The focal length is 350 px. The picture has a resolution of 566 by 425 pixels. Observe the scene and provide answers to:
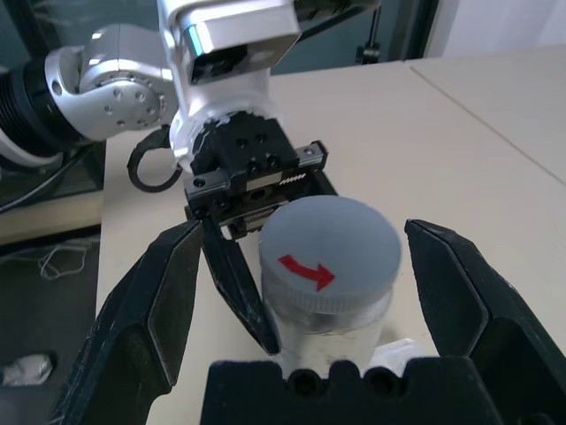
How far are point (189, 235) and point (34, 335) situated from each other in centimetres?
126.3

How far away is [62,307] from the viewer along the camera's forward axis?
1150mm

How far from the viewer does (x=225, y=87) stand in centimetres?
18.1

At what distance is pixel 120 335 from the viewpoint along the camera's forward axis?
0.074 m

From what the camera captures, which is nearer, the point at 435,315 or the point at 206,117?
the point at 435,315

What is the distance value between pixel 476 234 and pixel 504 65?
2.101 feet

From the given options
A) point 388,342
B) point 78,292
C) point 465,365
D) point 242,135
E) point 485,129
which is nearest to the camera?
point 465,365

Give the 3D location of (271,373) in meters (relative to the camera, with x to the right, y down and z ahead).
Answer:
(-0.001, 0.029, 0.062)

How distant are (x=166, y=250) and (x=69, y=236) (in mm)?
1503

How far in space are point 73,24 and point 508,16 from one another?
5.892 feet

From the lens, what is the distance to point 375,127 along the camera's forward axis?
60.3 cm

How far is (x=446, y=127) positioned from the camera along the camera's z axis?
60.3 cm

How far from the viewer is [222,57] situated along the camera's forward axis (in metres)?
0.150

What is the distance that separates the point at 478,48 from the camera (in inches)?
66.50

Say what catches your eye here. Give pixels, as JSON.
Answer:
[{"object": "cap", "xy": [331, 243]}]

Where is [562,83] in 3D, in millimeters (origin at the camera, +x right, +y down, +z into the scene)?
(625, -278, 751)

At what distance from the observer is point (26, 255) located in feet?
4.291

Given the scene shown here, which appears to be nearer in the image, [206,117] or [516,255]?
[206,117]
